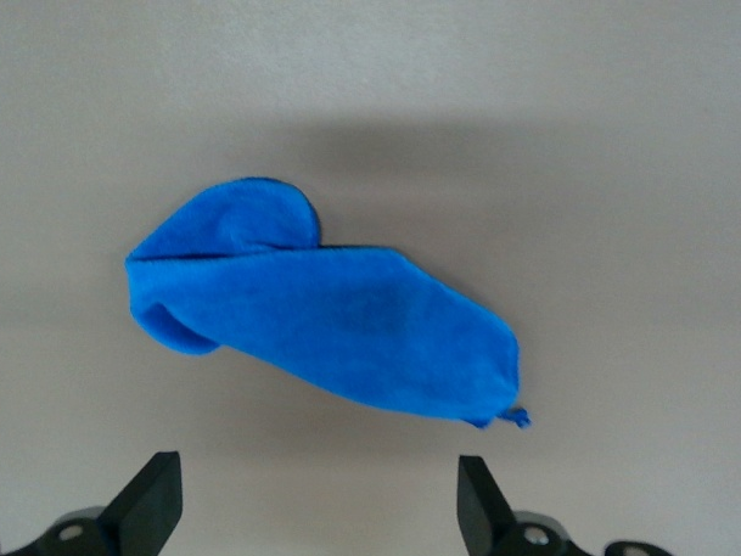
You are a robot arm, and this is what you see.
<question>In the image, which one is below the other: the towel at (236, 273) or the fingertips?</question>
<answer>the fingertips</answer>
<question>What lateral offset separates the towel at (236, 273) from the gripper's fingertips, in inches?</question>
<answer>left by 2.5</answer>
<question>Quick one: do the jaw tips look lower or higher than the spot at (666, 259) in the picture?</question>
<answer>lower</answer>
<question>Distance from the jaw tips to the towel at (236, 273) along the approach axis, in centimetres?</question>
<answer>14.4</answer>
